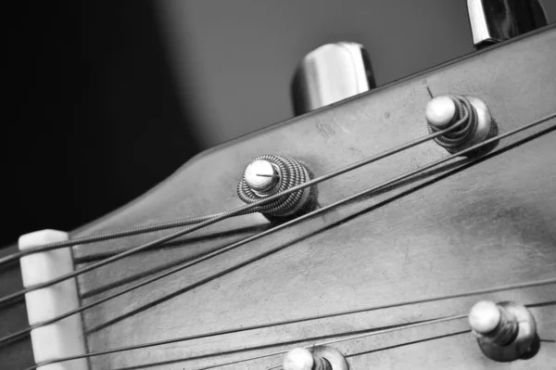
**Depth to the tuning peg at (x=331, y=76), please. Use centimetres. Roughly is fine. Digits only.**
24

